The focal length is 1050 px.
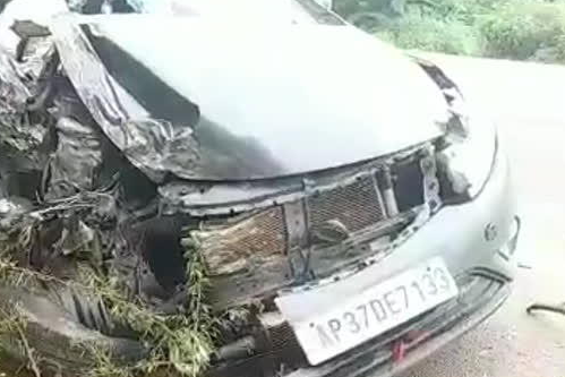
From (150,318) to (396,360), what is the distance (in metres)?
0.77

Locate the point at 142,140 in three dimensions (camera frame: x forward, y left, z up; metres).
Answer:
(3.23, 0.43, 0.15)

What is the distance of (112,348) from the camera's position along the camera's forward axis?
3271mm

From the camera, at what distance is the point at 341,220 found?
10.8 feet

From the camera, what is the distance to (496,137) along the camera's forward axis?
396 centimetres

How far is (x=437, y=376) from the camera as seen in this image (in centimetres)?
368

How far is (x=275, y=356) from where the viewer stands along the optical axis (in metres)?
3.12

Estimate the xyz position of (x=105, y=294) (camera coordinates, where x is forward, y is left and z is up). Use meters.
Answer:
(3.26, 0.55, -0.33)

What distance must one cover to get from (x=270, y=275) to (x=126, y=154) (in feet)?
1.91

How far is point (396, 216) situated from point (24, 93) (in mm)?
1362

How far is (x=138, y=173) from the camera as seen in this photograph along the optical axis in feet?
10.9

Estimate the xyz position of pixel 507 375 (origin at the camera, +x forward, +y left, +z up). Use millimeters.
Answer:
(3691, -782, -649)

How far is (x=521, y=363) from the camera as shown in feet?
12.3

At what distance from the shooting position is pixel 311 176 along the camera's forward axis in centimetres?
323

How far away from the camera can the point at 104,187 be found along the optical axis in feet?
11.0

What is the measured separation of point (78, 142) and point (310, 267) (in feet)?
2.82

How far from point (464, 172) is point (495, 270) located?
0.35 metres

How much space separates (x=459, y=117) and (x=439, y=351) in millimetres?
885
